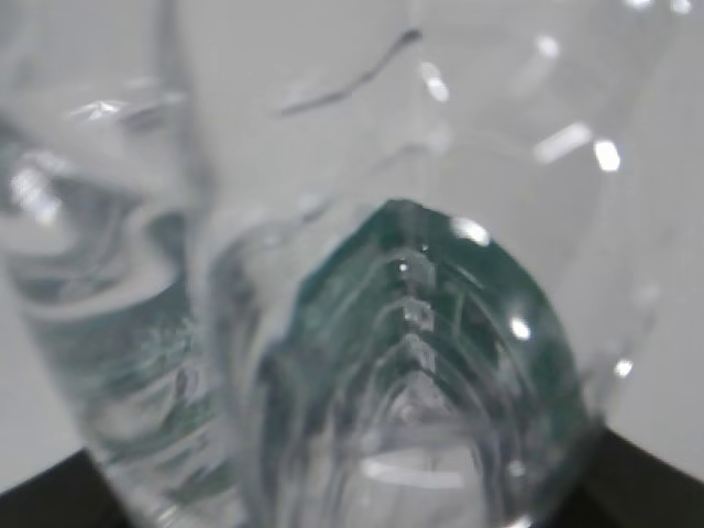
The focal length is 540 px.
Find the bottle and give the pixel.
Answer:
(418, 353)

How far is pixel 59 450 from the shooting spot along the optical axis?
0.29 m

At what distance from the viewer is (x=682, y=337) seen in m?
0.27

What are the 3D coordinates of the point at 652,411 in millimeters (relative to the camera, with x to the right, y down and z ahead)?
(144, 81, 263)

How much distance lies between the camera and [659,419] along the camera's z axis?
26.2 cm

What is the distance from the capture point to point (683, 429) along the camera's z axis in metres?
0.26

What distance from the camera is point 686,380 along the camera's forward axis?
26.1 cm

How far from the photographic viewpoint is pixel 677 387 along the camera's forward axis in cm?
26.2

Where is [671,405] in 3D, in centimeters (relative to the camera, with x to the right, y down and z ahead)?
(15.2, 7.8, 26.2)

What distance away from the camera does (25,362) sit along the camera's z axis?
27.0 cm

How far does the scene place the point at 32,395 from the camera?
27.6cm
